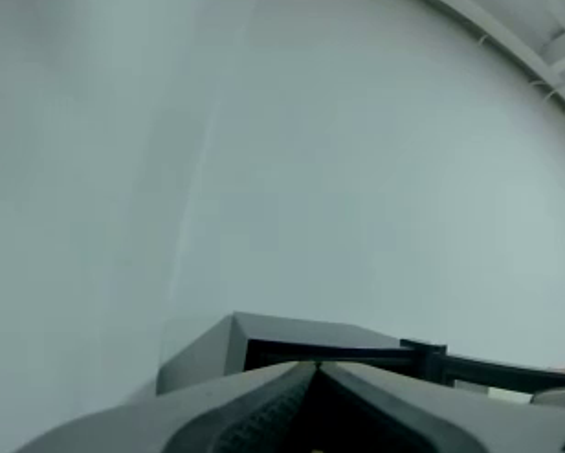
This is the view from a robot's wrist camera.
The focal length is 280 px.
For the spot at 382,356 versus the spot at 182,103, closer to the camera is the spot at 382,356.
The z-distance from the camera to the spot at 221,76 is 80.0 cm.
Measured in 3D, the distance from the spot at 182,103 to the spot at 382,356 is 82.5 cm.
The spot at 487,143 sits 112.2 cm from the camera.
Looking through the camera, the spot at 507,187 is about 111.8 cm away.
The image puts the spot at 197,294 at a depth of 72.7 cm.
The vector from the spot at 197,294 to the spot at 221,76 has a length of 65.6 cm.
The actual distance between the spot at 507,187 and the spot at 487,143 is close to 24.7 cm.
